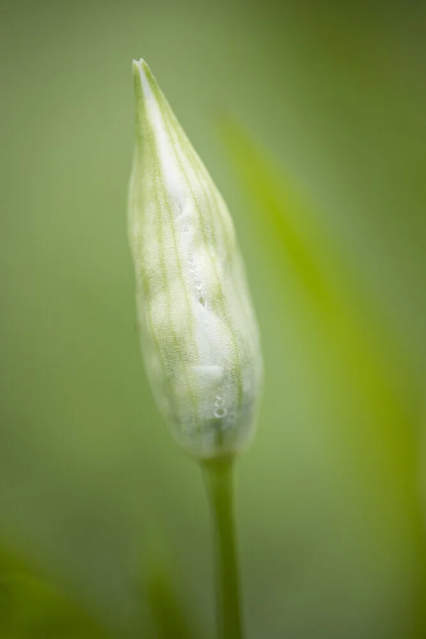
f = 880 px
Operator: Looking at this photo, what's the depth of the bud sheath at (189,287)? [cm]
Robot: 7.0 centimeters
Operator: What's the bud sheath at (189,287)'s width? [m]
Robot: 0.009 meters
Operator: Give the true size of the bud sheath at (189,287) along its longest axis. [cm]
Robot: 3.2 centimeters
